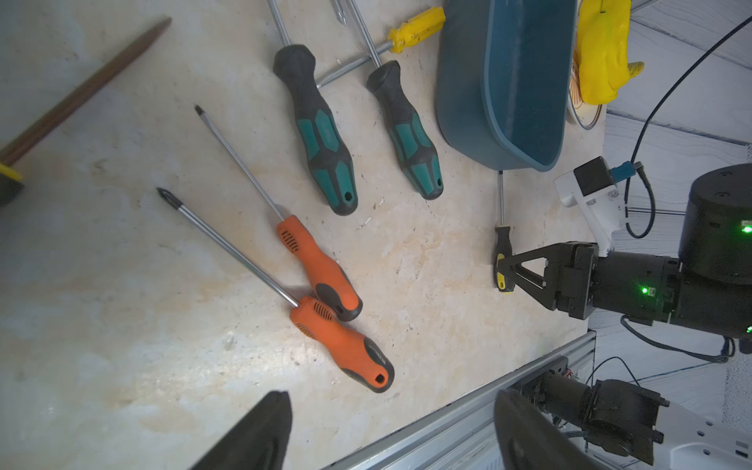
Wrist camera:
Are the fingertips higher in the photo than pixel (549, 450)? Yes.
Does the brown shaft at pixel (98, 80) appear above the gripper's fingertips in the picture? Yes.
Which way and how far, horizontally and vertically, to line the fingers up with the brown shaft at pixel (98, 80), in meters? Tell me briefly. 0.134 meters left and 0.098 meters up should do it.
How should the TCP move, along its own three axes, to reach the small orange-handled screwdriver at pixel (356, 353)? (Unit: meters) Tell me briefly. Go 0.020 meters left, 0.064 meters down and 0.078 meters forward.
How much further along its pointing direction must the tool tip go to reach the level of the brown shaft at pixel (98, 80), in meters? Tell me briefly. It's 0.081 meters.
